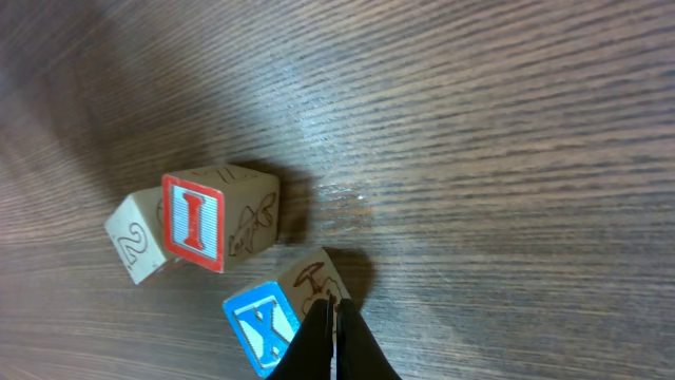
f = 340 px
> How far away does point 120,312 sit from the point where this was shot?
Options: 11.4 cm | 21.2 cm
21.2 cm
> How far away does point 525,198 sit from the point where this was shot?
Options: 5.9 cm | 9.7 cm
9.7 cm
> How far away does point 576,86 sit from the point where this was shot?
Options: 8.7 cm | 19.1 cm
8.7 cm
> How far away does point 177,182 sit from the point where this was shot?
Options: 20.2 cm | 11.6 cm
11.6 cm
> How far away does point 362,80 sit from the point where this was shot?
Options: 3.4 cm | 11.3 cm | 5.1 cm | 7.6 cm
11.3 cm
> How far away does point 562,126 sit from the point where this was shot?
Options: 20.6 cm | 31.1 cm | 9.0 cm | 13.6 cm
9.0 cm
